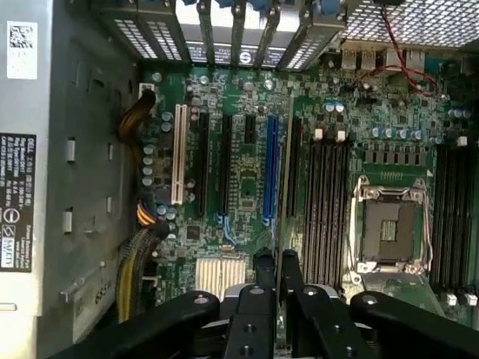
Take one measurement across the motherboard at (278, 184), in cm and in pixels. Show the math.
True size ~ 27.6 cm
Edge pixels: (140, 180), (435, 189)
Apparent size = sqrt((435 - 140)**2 + (189 - 180)**2) = 295 px
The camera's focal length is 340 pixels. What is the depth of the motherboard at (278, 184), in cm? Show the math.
Depth = focal length * true size / apparent size = 340 * 27.6 / 295 = 31.8 cm
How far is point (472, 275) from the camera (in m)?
0.333
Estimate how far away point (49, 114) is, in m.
0.159
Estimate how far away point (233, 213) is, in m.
0.315
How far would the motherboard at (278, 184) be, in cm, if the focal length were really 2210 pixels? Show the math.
Depth = focal length * true size / apparent size = 2210 * 27.6 / 295 = 206.8 cm
